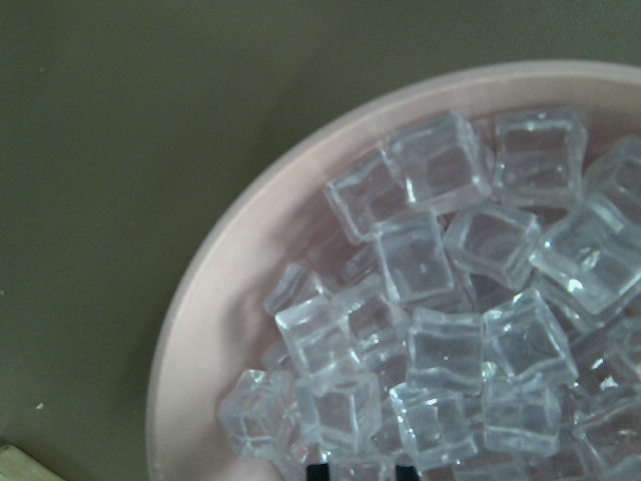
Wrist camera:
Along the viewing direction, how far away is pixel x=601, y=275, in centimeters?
13.4 cm
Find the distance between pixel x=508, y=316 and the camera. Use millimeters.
149 mm
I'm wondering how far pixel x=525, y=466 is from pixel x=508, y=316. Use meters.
0.063 m
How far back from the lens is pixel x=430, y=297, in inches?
5.8 in
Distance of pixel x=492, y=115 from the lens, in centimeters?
13.1 cm
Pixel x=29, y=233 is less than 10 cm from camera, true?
No
